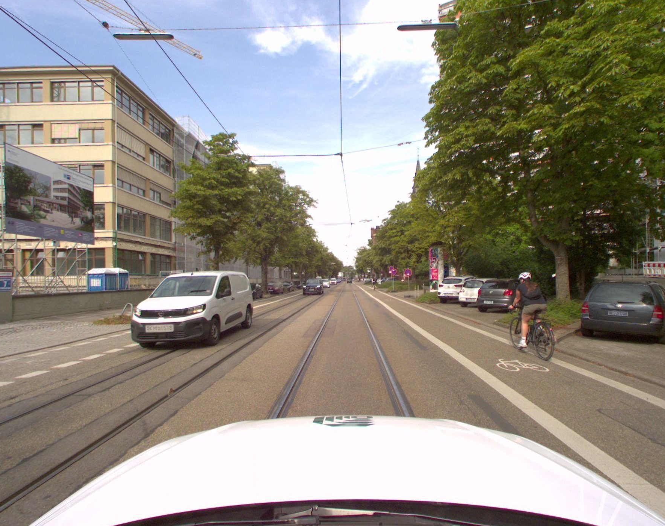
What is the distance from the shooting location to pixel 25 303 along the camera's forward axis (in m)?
14.6

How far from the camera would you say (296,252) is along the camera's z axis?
5633cm

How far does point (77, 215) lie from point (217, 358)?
15778 millimetres

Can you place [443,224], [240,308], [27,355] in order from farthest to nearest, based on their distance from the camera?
[443,224], [240,308], [27,355]

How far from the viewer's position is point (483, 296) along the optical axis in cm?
1556

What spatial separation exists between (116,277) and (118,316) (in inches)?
335

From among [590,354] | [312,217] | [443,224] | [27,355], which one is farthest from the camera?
[312,217]

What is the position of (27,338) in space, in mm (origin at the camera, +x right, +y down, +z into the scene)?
(-9050, 2219, 10881)

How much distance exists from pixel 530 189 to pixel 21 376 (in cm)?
1549

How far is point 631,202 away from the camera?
1837cm

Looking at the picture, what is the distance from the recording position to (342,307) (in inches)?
786

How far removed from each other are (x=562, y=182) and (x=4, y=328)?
64.3 feet

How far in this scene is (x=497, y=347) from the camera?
26.0 ft

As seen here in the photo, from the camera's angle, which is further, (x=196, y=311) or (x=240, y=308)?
(x=240, y=308)

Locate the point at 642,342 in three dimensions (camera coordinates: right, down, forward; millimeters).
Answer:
(7126, 1811, 8218)

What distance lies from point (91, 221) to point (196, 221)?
204 inches

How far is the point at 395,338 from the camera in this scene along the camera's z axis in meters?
9.14

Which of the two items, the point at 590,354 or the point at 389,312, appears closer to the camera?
the point at 590,354

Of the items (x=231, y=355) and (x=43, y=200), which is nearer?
(x=231, y=355)

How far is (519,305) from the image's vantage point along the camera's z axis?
24.0ft

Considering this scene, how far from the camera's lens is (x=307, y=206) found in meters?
37.2

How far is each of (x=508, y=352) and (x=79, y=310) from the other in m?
18.6

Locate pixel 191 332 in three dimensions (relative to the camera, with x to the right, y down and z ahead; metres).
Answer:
(-3.36, 1.63, 8.66)
